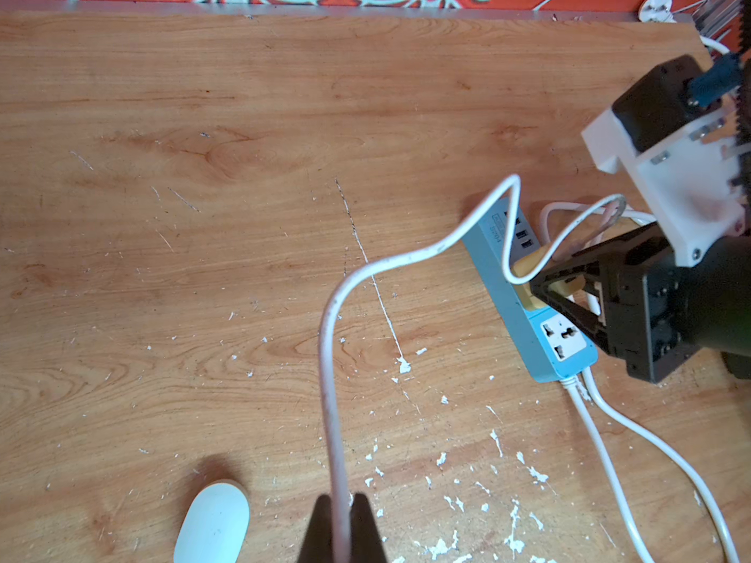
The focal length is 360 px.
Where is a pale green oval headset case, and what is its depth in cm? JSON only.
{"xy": [211, 535], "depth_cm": 23.3}
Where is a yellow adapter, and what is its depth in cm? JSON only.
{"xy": [525, 266], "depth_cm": 30.3}
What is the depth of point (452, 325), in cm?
33.0
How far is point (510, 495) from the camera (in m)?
0.30
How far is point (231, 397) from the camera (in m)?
0.28
